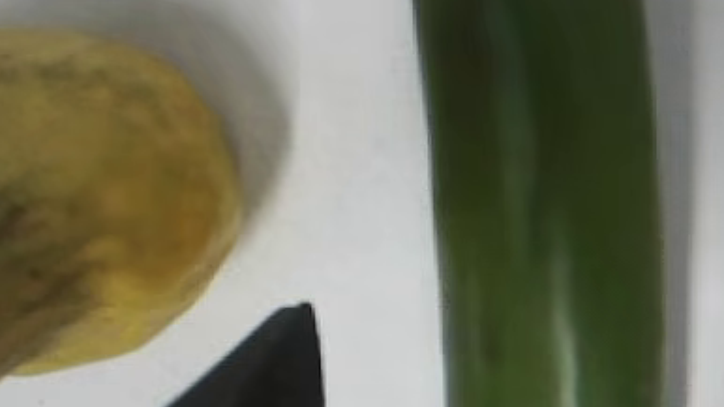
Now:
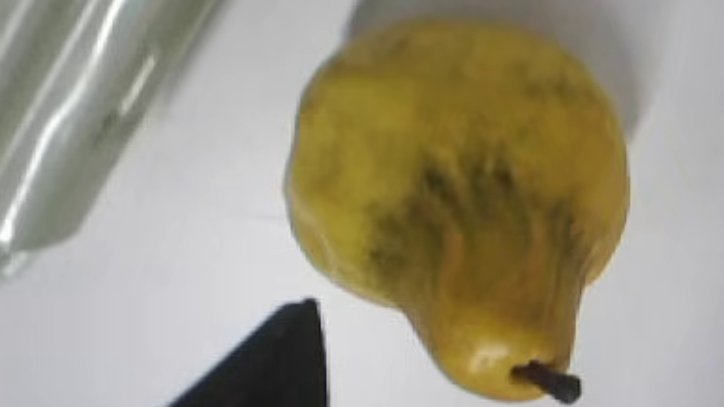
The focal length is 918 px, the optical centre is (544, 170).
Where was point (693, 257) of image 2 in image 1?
[422, 249]
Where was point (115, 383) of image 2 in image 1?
out of view
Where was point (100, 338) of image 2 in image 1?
out of view
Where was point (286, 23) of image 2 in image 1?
out of view
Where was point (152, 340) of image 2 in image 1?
out of view
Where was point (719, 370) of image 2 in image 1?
hidden
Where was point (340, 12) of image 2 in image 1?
out of view
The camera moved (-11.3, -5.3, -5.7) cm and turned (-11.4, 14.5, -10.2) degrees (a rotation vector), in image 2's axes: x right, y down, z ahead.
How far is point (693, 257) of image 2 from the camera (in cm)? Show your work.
Same point in image 1: (422, 249)
Lens distortion: small
With the camera's turn undone = (422, 249) rotated by (11.4, -14.5, 10.2) degrees = (175, 18)
Shift in x = 175 - 693 = -518 px
Pixels from centre = 175 - 544 = -369 px
Depth = (focal length * move right - pixels from centre * move ahead) / shift = (918 * (-11.3) - (-369) * (-5.7)) / (-518) = (-10373.4 - 2103.3) / (-518) = -12476.7 / (-518) = 24.1 cm
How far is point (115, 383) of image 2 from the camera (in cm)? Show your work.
Same point in image 1: out of view, so can't triangulate
Depth ~ 25.2 cm
